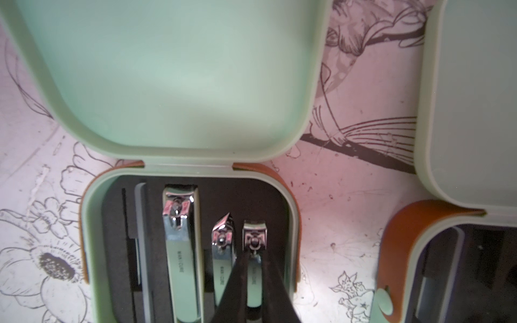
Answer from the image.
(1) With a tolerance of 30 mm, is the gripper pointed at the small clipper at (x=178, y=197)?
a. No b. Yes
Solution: a.
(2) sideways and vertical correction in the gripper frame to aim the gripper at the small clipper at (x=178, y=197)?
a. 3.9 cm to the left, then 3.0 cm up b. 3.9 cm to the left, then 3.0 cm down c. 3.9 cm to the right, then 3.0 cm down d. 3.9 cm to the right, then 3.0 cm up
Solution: a.
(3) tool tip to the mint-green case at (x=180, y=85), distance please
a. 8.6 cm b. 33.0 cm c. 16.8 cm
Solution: a.
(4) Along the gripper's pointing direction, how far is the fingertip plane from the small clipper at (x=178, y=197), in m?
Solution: 0.010 m
